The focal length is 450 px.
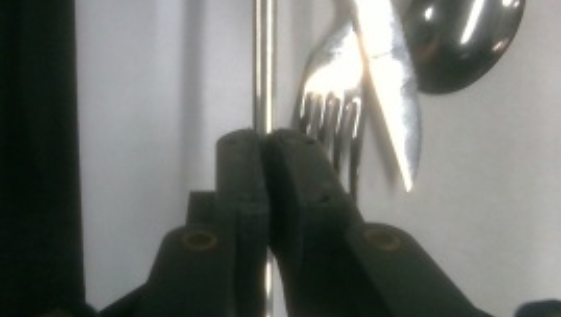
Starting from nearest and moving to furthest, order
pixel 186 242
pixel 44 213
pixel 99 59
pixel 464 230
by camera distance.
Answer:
1. pixel 186 242
2. pixel 99 59
3. pixel 464 230
4. pixel 44 213

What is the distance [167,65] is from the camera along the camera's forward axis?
144 millimetres

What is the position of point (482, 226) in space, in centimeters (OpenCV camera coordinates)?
(7.3, 2.5, 17.8)

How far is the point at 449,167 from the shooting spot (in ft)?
0.566

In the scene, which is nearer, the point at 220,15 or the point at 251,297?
the point at 251,297

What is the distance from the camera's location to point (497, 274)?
18.1 centimetres

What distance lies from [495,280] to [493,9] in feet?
0.322

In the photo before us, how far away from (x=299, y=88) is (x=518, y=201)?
9.4 cm

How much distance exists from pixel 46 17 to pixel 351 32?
13.4cm

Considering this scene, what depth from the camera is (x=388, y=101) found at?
0.520 feet

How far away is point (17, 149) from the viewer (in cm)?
20.5

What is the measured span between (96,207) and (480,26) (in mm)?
140

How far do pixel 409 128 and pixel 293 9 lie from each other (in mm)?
57

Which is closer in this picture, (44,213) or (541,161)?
(541,161)

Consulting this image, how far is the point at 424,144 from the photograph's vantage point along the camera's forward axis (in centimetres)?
16.9

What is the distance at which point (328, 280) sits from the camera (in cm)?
7.5

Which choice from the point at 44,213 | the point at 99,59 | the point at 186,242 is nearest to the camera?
the point at 186,242

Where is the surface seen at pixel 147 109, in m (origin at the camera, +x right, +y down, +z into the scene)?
(-0.044, -0.016, 0.144)

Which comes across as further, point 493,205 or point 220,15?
point 493,205

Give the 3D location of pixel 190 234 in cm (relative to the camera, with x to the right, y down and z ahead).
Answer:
(-1.4, 1.1, 6.8)

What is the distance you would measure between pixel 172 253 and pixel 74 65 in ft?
0.326

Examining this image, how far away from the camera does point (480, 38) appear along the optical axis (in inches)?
6.21

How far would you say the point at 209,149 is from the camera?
0.150m
